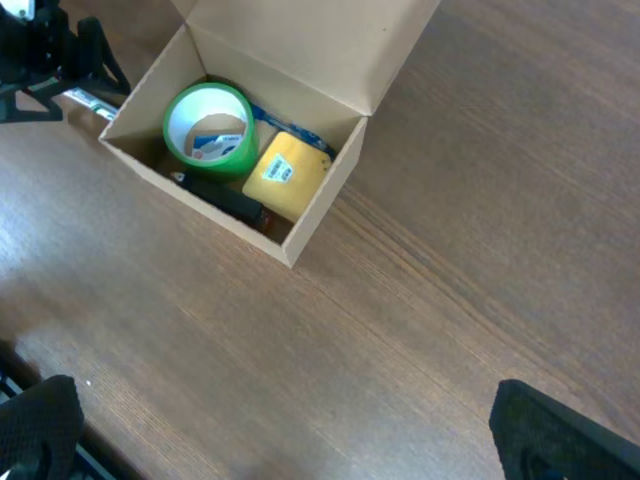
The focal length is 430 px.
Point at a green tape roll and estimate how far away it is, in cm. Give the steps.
Location: (210, 99)
Endpoints: (163, 131), (255, 131)
Size in pixels = 255 − 163 = 92 px
Actual size ≈ 9.1 cm
Distance from the camera = focal length × actual size / size in pixels = 430 × 9.1 / 92 = 42.5 cm
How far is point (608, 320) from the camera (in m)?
0.412
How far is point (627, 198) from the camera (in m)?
0.435
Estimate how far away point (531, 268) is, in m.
0.426
